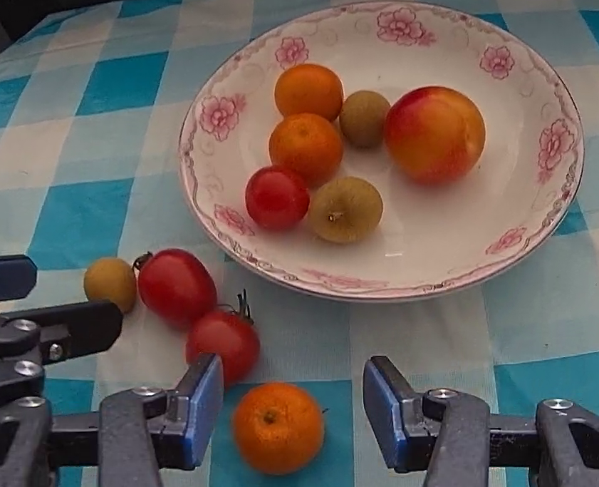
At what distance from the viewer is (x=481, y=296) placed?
21.1 centimetres

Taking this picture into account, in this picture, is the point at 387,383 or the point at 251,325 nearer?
the point at 387,383

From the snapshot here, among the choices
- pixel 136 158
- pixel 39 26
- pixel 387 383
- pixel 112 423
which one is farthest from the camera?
pixel 39 26

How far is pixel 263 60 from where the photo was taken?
0.897ft

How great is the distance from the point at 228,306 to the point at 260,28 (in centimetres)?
20.1

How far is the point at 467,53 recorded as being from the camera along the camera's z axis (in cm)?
26.0

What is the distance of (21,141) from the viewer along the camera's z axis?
1.008 feet

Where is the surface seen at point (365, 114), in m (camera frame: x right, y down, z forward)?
(0.030, -0.060, 0.239)

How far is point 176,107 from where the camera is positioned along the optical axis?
30.3cm

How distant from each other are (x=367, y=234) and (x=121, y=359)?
11.9 cm

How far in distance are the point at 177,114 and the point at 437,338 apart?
19.4cm

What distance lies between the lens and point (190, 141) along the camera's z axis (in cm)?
24.0

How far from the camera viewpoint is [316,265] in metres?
0.214

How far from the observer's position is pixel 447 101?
0.688 feet

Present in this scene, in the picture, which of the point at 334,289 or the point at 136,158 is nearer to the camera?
the point at 334,289

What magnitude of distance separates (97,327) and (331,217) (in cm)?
9.9

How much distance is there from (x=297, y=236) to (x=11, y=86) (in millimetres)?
271

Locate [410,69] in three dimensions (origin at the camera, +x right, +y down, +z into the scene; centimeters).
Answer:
(6.1, -9.5, 27.5)

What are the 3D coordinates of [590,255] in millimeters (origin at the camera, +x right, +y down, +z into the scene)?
(128, 5, 208)

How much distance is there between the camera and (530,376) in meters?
0.188

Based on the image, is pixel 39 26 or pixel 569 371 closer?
pixel 569 371

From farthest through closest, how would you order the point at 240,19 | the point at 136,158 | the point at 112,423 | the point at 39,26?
the point at 39,26
the point at 240,19
the point at 136,158
the point at 112,423

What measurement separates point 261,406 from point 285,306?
0.180 feet
